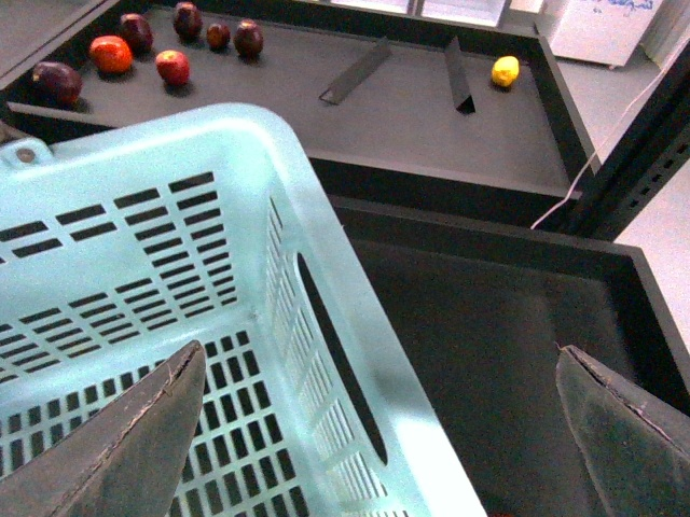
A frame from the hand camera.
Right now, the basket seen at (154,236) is 20.5 centimeters from the gripper tips.
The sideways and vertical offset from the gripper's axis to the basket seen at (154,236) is 12.4 centimeters to the left and 4.6 centimeters down.
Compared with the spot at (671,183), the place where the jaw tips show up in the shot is lower.
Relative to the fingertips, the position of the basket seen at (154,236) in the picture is higher.
